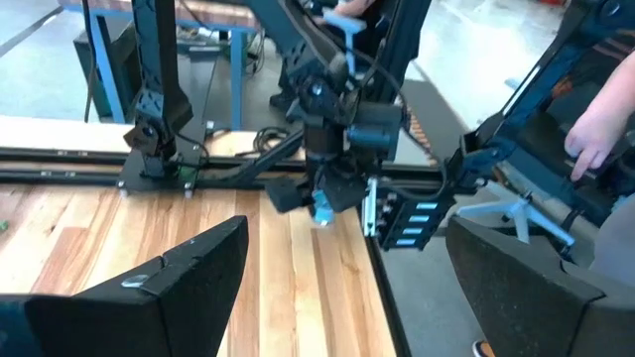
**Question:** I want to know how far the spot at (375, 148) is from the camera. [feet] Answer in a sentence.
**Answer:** It's about 1.4 ft away.

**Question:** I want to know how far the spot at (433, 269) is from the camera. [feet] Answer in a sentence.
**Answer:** It's about 5.3 ft away.

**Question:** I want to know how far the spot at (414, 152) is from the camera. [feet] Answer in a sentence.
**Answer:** It's about 7.5 ft away.

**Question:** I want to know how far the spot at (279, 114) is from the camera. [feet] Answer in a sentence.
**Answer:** It's about 7.7 ft away.

